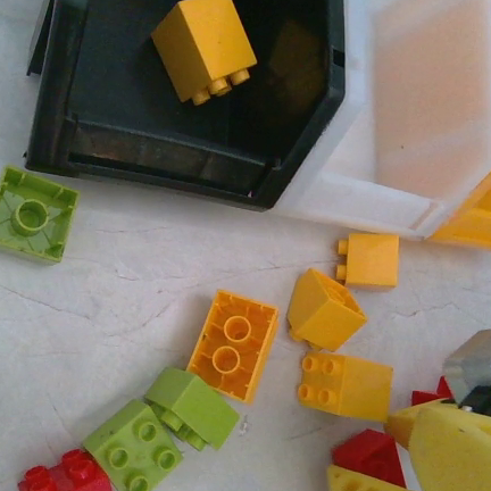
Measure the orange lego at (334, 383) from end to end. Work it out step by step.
Real size ≈ 4.8 cm
Opposite edges: (302, 378), (389, 393)
Size in the image = √((389 - 302)² + (393 - 378)²) = 88 px
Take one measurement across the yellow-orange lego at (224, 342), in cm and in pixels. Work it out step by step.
Real size ≈ 3.3 cm
Opposite edges: (201, 334), (266, 357)
Size in the image = √((266 - 201)² + (357 - 334)²) = 69 px
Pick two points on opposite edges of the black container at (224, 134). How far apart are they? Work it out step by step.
Real size ≈ 12.3 cm
Opposite edges: (39, 99), (342, 99)
Size in the image = 342 - 39 = 303 px
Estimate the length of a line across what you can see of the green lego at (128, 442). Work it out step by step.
Real size ≈ 3.5 cm
Opposite edges: (110, 418), (158, 481)
Size in the image = √((158 - 110)² + (481 - 418)²) = 79 px
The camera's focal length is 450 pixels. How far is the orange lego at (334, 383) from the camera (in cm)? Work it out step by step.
Distance from the camera = focal length × real size / size in the image = 450 × 4.8 / 88 = 24.5 cm
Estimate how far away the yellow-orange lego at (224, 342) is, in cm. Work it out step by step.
Distance from the camera = focal length × real size / size in the image = 450 × 3.3 / 69 = 21.5 cm
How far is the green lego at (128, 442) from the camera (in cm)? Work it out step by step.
Distance from the camera = focal length × real size / size in the image = 450 × 3.5 / 79 = 19.9 cm
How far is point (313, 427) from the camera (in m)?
0.264
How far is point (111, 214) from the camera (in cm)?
21.9
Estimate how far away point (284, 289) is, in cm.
26.3
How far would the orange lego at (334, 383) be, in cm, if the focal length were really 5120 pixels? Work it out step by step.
Distance from the camera = focal length × real size / size in the image = 5120 × 4.8 / 88 = 279.3 cm
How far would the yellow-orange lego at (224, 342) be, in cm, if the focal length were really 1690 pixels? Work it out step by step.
Distance from the camera = focal length × real size / size in the image = 1690 × 3.3 / 69 = 80.8 cm
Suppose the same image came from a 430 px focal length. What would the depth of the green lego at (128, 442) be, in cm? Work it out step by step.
Distance from the camera = focal length × real size / size in the image = 430 × 3.5 / 79 = 19.1 cm
